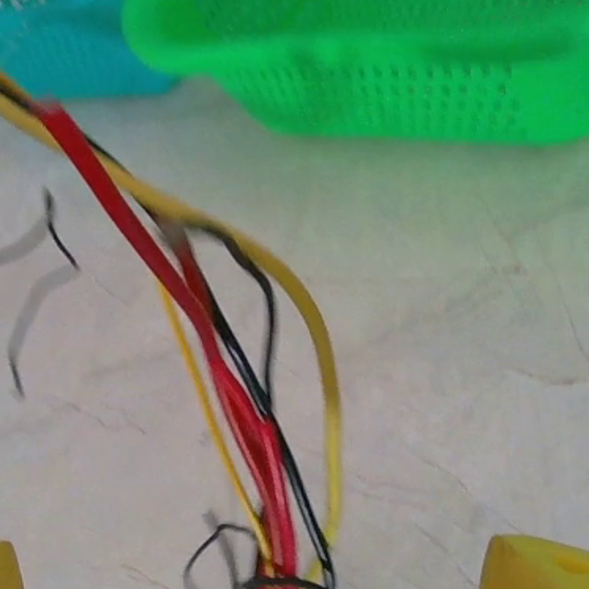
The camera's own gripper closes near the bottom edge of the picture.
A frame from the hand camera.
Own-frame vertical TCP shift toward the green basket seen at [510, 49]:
Up.
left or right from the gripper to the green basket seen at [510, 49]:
Right.
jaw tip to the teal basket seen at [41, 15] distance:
35 centimeters.
